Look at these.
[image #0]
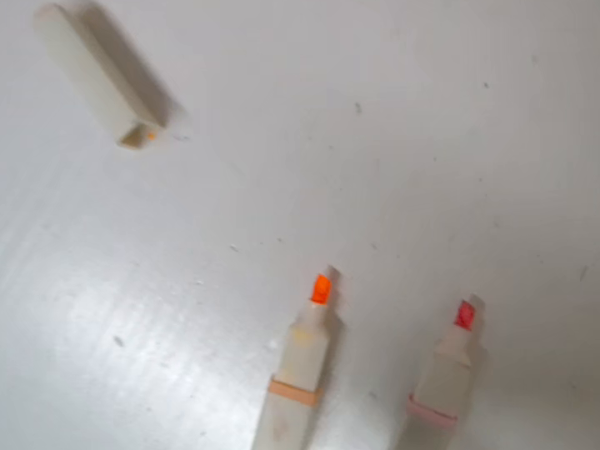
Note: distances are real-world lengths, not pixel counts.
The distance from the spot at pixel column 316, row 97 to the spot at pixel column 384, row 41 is 23 millimeters.
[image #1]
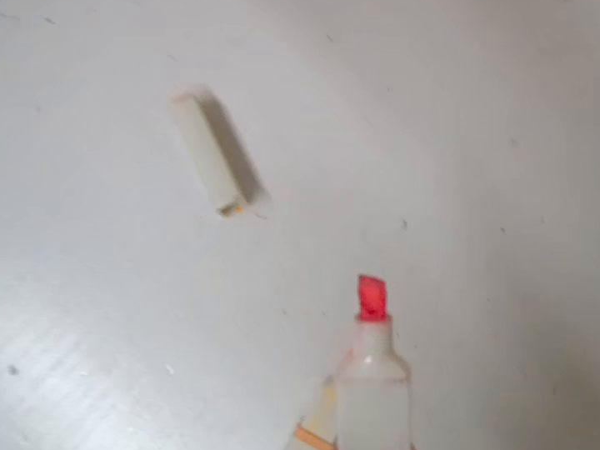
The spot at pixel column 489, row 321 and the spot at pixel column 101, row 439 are 132 millimeters apart.
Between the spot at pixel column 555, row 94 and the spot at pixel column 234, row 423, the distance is 153 millimeters.
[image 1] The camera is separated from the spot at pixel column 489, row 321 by 182 millimeters.
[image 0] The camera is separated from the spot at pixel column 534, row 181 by 141 millimeters.
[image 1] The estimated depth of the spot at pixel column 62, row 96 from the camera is 206 millimeters.
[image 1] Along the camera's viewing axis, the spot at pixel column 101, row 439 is 188 millimeters out.
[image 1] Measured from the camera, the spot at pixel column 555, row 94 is 192 millimeters away.
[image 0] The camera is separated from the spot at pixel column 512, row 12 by 142 millimeters.
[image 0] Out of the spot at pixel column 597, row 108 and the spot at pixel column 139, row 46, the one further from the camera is the spot at pixel column 139, row 46.
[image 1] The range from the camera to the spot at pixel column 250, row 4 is 206 millimeters.
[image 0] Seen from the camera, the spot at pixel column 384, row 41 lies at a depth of 149 millimeters.
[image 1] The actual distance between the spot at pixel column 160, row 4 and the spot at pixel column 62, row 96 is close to 45 millimeters.
